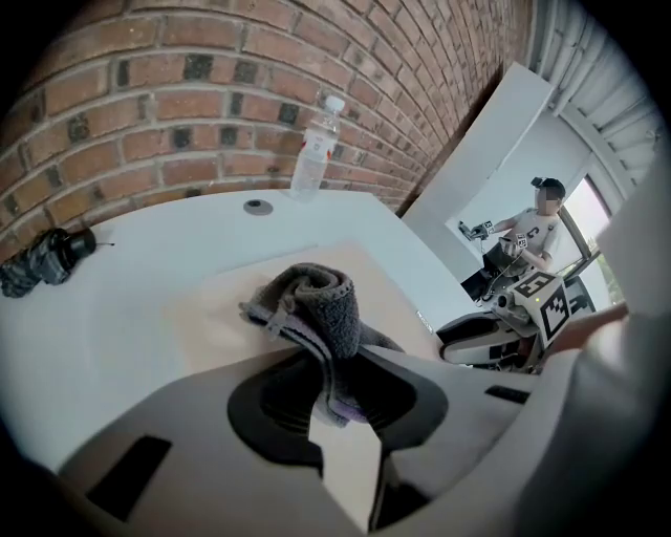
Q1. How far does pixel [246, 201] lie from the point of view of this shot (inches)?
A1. About 11.2 inches

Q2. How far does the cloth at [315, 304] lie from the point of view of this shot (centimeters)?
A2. About 7.9 centimeters

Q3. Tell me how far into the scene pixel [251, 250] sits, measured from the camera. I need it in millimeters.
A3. About 229 millimeters

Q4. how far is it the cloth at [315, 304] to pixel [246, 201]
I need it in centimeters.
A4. About 30.7 centimeters

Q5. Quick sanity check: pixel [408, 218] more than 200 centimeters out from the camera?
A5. No

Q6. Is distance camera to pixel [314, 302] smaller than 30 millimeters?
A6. No

